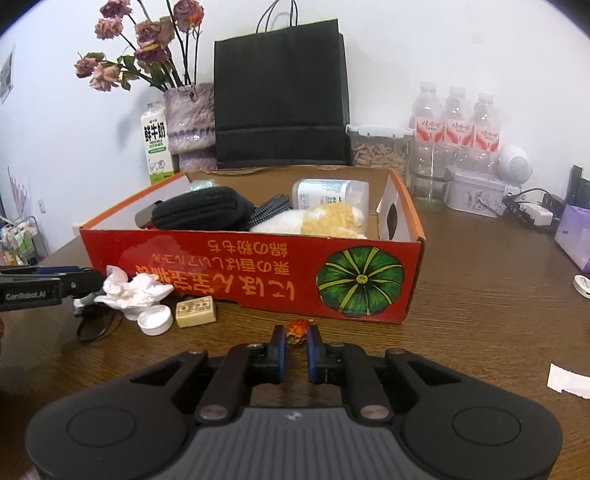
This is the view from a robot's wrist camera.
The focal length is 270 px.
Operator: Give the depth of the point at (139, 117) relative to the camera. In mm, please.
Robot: It's 632 millimetres away.
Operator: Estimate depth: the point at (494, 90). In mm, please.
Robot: Close to 367 millimetres.
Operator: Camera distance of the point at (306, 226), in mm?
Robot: Depth: 240 millimetres.
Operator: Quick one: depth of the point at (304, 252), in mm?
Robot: Somewhere near 179 millimetres.
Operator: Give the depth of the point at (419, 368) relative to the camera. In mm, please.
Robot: 77 millimetres.
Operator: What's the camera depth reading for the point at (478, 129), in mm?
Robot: It's 396 millimetres away.
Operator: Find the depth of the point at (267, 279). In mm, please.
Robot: Depth: 200 millimetres.
